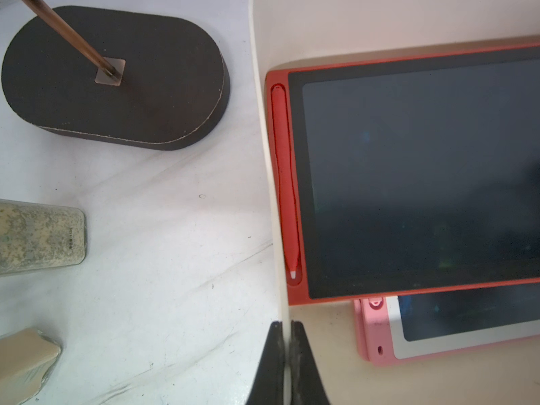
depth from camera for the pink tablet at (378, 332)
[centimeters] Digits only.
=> 14.6
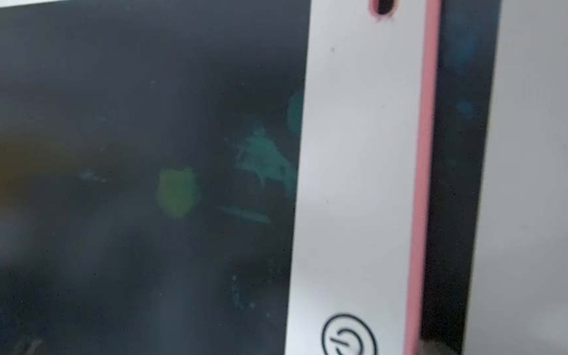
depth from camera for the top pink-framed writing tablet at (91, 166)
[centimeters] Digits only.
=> 13.6
